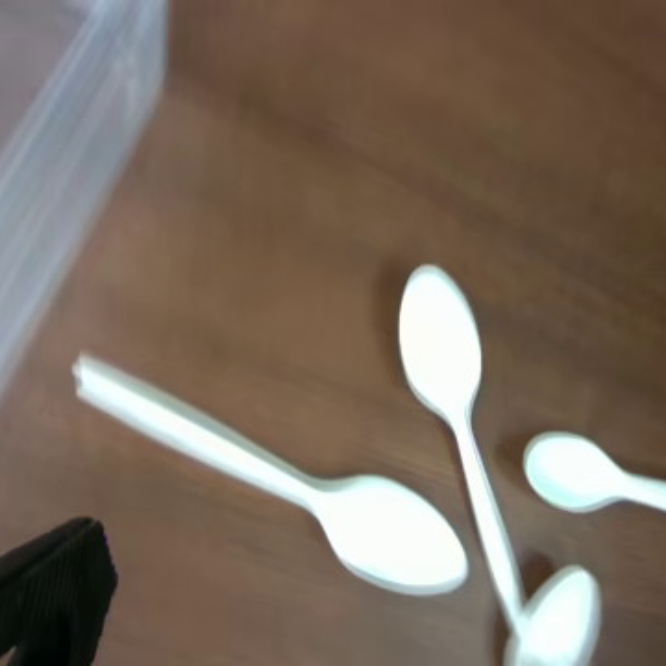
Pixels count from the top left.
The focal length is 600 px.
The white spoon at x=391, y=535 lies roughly 16.0 centimeters from the fingertips.
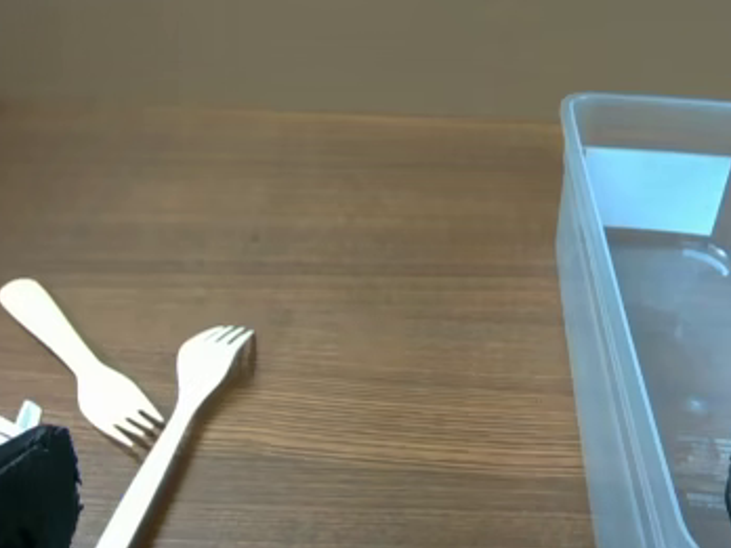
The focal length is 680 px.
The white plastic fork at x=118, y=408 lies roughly 25.9 centimeters from the fingertips.
